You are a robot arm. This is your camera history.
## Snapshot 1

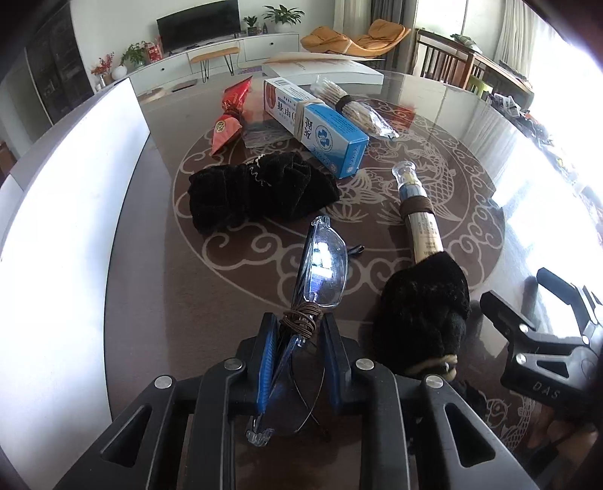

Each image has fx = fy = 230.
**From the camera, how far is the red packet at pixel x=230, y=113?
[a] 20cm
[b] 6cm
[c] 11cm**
a

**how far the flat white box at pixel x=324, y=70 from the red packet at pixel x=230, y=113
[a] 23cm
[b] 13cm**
a

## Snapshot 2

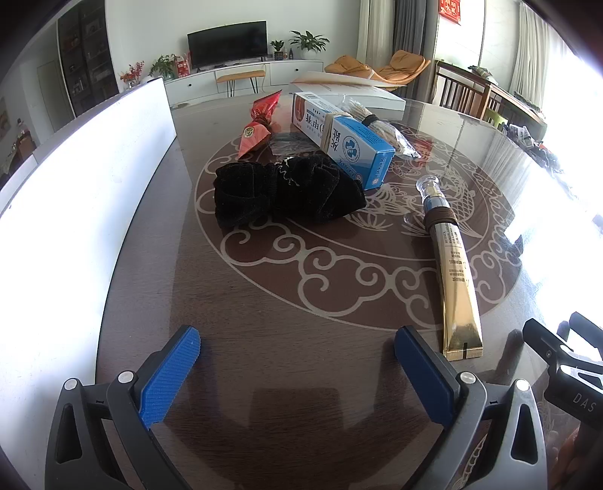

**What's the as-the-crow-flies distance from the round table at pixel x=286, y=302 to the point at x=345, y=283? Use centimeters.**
4cm

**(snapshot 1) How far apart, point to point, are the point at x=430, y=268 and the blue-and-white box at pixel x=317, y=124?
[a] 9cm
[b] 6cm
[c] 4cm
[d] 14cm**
d

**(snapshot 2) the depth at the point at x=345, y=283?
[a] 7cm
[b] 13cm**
b

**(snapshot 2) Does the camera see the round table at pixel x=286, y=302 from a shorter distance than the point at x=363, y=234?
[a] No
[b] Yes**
b

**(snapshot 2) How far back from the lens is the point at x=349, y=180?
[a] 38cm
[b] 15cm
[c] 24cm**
b

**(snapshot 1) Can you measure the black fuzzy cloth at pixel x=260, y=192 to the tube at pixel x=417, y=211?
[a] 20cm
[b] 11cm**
b

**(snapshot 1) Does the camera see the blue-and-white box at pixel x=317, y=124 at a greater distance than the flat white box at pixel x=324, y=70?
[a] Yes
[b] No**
b

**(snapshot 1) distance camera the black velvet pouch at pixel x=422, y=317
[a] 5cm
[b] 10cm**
b

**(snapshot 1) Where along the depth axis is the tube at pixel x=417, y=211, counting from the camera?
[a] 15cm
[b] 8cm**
a

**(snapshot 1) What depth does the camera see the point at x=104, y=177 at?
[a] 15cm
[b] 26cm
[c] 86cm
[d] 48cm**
a

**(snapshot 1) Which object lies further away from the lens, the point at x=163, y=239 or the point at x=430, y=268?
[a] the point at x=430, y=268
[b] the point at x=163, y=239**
b

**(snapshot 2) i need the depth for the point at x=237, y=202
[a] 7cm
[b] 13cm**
b

